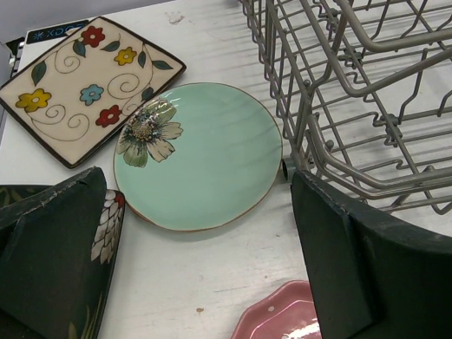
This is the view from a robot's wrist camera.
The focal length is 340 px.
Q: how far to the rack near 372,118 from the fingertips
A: It measures 32.8 cm.
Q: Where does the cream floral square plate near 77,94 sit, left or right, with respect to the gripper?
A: Left.
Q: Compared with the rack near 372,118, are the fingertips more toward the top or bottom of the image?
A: The fingertips are closer to the bottom edge than the rack near 372,118.
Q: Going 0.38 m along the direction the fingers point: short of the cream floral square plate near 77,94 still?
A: no
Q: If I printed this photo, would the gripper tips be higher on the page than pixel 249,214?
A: Yes.
